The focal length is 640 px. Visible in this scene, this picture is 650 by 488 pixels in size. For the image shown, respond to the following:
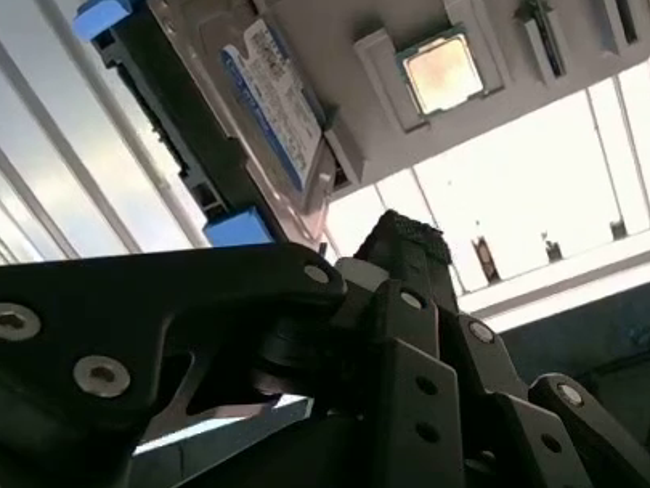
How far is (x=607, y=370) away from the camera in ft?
4.530

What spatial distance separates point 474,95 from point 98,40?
0.195m

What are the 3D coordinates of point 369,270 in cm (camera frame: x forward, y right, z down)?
(14.2, 1.0, 0.6)

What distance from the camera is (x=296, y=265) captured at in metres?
0.115

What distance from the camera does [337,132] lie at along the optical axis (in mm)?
328

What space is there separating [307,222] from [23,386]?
0.577 ft

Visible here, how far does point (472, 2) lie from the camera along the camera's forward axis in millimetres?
310

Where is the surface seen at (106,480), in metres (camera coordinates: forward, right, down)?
(0.075, -0.026, 0.028)

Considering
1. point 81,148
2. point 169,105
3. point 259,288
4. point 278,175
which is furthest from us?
point 81,148

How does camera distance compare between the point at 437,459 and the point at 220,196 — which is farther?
the point at 220,196

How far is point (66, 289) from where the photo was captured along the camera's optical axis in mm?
85

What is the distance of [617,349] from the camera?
4.510 ft

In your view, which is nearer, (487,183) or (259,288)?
(259,288)

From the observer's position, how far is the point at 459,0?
1.017 ft

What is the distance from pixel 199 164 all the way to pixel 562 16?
0.210 m

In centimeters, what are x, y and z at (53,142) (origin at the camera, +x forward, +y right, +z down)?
(38.0, -15.6, -5.8)

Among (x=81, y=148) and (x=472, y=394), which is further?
(x=81, y=148)

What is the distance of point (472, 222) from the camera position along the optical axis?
38.1 centimetres

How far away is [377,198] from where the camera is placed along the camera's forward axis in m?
0.378

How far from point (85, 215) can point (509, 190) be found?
0.256 metres

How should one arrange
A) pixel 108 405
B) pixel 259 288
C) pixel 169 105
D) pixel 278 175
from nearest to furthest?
pixel 108 405 → pixel 259 288 → pixel 169 105 → pixel 278 175

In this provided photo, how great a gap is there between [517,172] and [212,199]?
0.211 metres
